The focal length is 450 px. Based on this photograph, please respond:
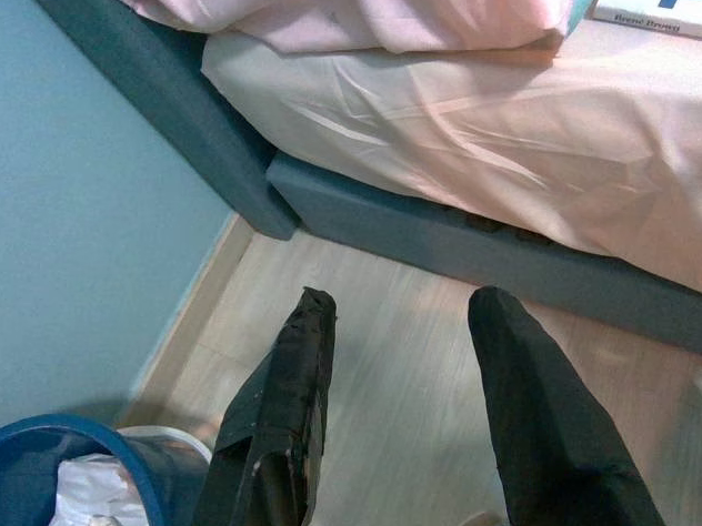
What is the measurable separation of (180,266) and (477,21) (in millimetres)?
540

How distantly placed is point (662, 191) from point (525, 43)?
0.462 feet

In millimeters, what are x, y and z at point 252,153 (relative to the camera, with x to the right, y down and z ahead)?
(-124, -138, 573)

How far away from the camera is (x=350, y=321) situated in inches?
27.64

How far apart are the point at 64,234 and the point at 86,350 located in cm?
16.3

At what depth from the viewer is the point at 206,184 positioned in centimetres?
65.8

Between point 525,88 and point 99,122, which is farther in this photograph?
point 99,122

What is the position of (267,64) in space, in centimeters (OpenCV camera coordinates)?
(-7.3, -17.2, 39.0)

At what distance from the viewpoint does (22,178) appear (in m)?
0.44

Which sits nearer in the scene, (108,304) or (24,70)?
(24,70)

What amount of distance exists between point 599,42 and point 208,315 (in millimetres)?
648

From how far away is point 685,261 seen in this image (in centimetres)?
35.4

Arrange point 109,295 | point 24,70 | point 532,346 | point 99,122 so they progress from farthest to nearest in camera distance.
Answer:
point 109,295
point 99,122
point 24,70
point 532,346

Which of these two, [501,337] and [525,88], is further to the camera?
[525,88]

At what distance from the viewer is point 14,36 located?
15.57 inches

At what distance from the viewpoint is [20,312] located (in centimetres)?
48.3

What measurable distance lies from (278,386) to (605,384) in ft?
2.05

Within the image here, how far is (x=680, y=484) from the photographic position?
1.728 ft

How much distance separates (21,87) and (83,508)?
1.529ft

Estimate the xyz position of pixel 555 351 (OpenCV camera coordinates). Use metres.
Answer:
(0.035, 0.015, 0.077)

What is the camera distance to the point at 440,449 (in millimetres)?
603

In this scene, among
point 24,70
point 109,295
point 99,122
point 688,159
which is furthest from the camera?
point 109,295

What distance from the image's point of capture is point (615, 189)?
32.4cm
